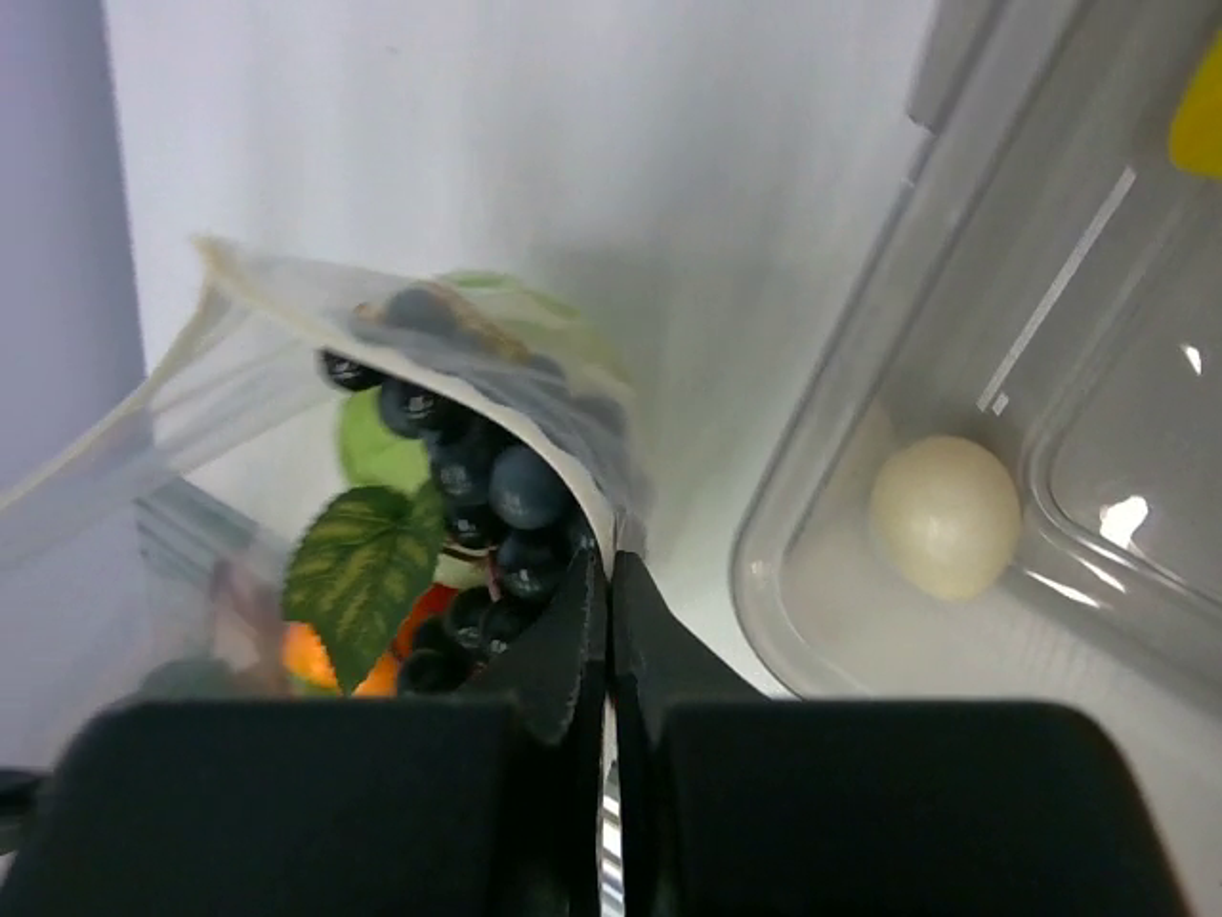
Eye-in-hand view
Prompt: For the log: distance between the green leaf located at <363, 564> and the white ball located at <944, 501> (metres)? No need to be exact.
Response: About 0.18 metres.

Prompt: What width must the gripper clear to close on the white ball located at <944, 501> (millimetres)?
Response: The white ball located at <944, 501>: about 47 millimetres.

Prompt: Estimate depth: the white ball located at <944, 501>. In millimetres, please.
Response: Its depth is about 249 millimetres.

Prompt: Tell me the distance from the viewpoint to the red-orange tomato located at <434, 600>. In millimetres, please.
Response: The red-orange tomato located at <434, 600> sits about 182 millimetres away.

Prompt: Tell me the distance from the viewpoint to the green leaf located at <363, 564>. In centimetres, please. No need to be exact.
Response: Somewhere near 19 centimetres.

